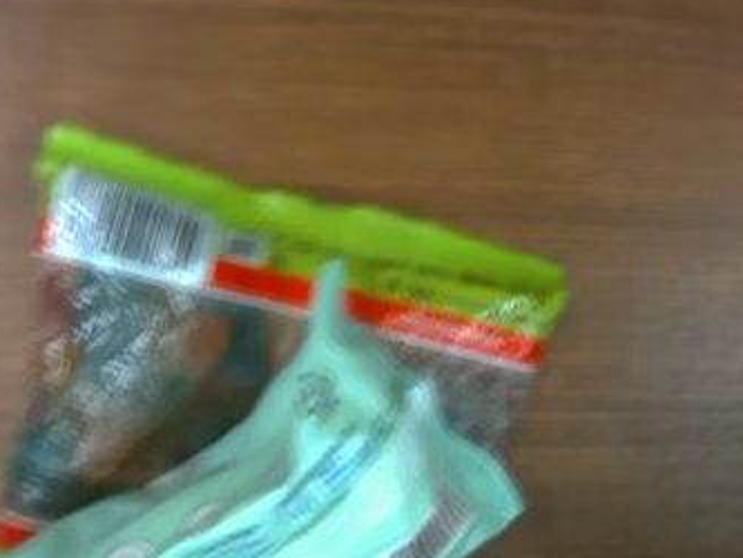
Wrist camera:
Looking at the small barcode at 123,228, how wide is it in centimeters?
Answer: 2.1
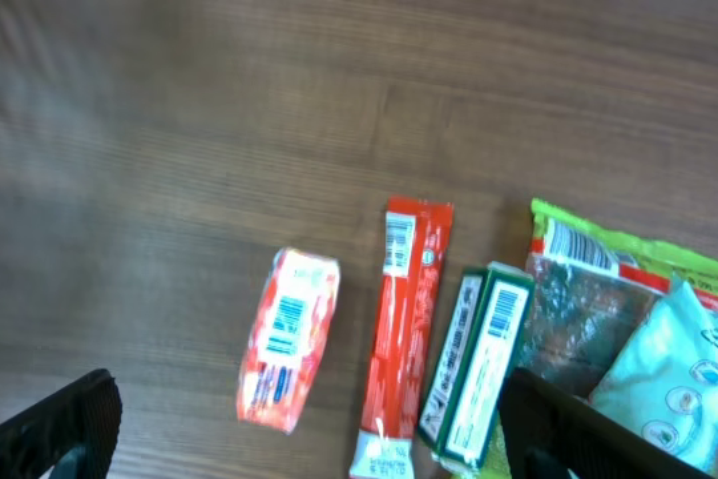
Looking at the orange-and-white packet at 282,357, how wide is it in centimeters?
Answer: 3.1
